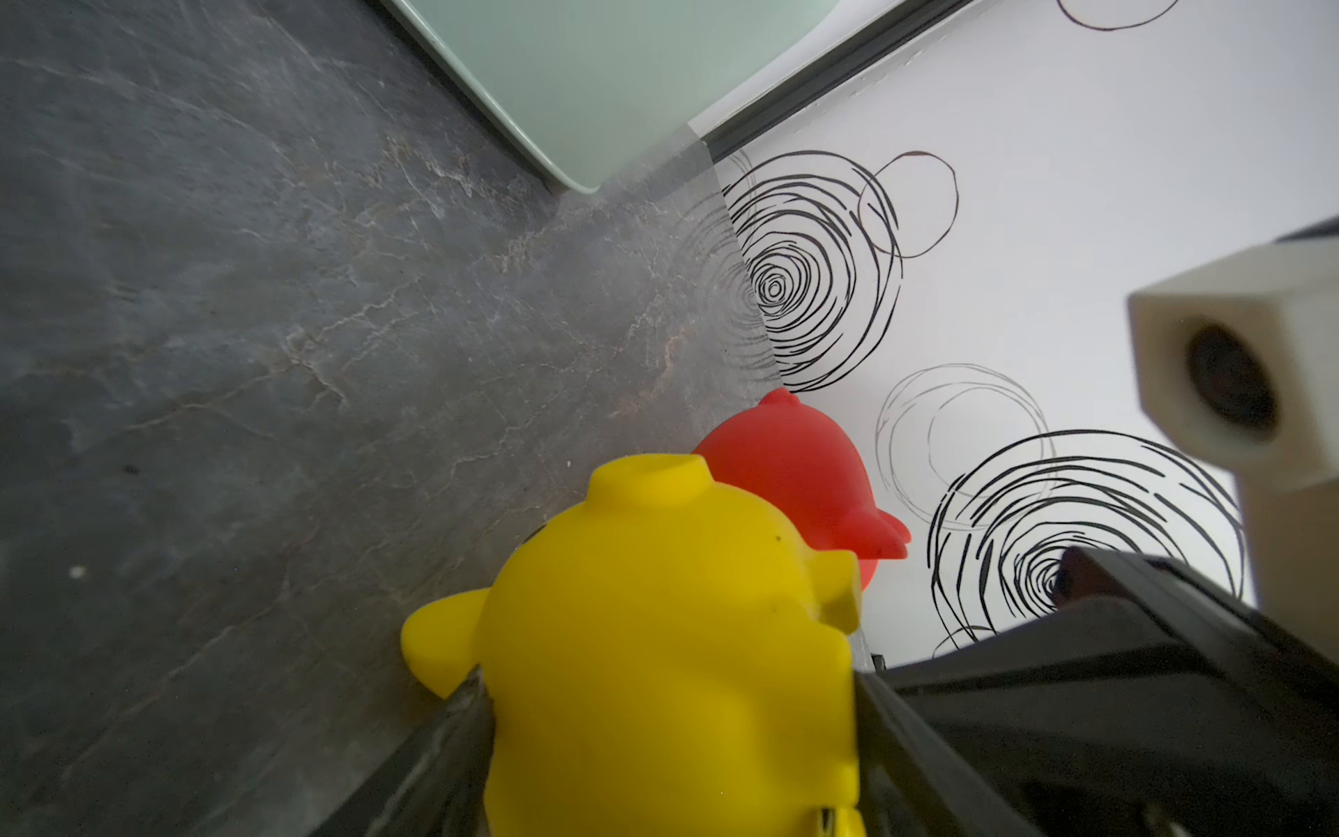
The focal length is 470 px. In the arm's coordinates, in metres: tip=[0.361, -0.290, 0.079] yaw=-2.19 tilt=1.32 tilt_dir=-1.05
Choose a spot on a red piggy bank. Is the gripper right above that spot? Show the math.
Red piggy bank: at (778, 451)
Where the gripper would land: (665, 688)
Gap right in the picture ≈ 0.113 m
Gap up in the picture ≈ 0.111 m
Picture right, in the arm's axes = (cos(yaw), sin(yaw)) = (cos(-2.19), sin(-2.19)) = (-0.580, -0.814)
Picture up, in the arm's axes = (-sin(yaw), cos(yaw)) = (0.814, -0.580)
Move = gap right · picture right + gap up · picture up = 0.113 · (-0.580, -0.814) + 0.111 · (0.814, -0.580) = (0.025, -0.156) m
New position = tip + move = (0.361, -0.290) + (0.025, -0.156) = (0.386, -0.446) m
Length of the move = √(0.025² + (-0.156)²) = 0.158 m
Lined up (within 0.02 m)? 0.158 ≥ 0.02, so no
